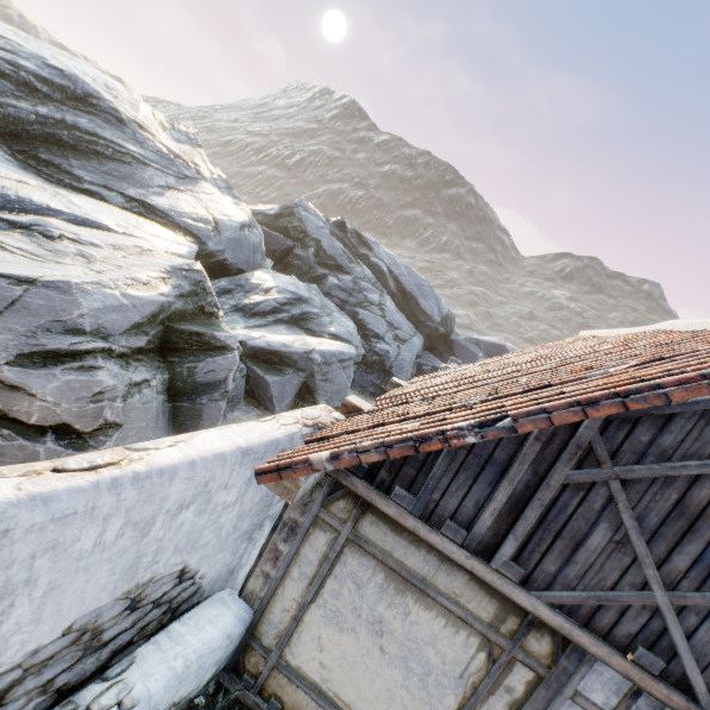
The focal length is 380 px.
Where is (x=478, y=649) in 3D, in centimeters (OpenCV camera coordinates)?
(115, 273, 347)

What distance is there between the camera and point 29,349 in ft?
14.8

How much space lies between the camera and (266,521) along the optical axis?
4454 mm

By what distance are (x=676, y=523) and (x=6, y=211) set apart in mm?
11144

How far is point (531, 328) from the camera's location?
227 feet

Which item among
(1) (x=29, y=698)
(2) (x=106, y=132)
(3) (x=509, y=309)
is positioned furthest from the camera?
(3) (x=509, y=309)

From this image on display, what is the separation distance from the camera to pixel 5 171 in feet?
28.6

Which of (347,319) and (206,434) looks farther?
(347,319)

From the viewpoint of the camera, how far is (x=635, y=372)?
2.75 m

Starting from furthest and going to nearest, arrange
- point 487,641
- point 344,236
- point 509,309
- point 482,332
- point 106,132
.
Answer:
point 509,309, point 482,332, point 344,236, point 106,132, point 487,641

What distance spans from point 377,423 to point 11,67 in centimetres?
1552

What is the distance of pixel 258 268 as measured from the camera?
16271mm

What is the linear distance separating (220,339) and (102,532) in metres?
5.11

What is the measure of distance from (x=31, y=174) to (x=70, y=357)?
8.78 m

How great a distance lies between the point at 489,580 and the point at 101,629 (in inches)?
121

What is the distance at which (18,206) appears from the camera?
7821 mm

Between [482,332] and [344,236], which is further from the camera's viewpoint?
[482,332]

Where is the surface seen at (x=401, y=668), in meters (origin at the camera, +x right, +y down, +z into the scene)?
(0.46, 3.10, 3.71)

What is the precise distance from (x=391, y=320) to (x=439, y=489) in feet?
56.2

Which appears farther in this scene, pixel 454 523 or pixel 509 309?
pixel 509 309

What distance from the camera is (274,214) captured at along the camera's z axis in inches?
893

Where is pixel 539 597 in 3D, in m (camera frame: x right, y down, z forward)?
(1.49, 1.96, 3.03)

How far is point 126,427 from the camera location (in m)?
5.43
